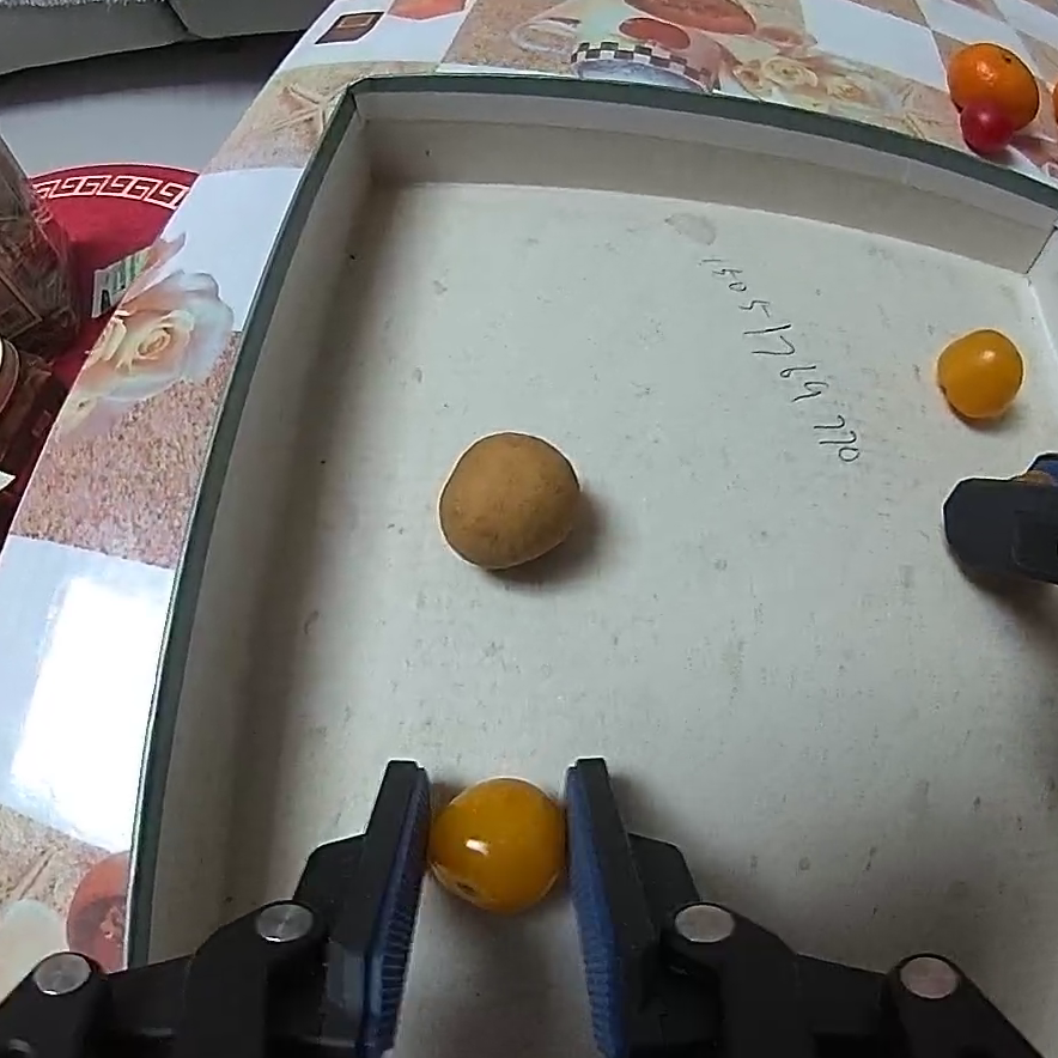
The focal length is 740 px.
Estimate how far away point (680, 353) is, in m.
0.16
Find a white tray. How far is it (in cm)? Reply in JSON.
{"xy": [880, 755], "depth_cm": 12.9}
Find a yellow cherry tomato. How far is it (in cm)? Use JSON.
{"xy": [500, 831], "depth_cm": 11.0}
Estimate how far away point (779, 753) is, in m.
0.13
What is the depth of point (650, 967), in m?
0.07
